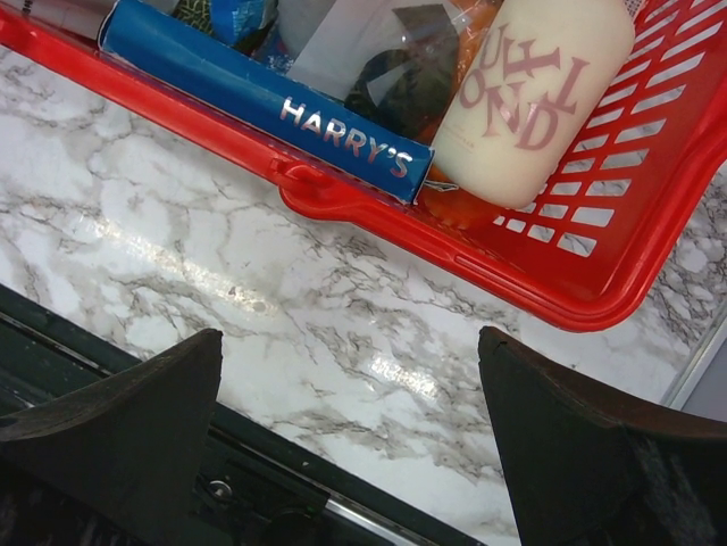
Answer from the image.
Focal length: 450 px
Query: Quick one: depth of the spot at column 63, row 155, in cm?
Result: 43.6 cm
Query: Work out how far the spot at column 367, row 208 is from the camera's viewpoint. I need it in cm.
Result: 18.1 cm
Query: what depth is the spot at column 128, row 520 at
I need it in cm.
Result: 8.9 cm
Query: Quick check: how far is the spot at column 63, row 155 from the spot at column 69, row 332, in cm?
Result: 17.9 cm
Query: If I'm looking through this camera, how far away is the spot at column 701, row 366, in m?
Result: 0.416 m
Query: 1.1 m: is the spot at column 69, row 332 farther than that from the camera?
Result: no
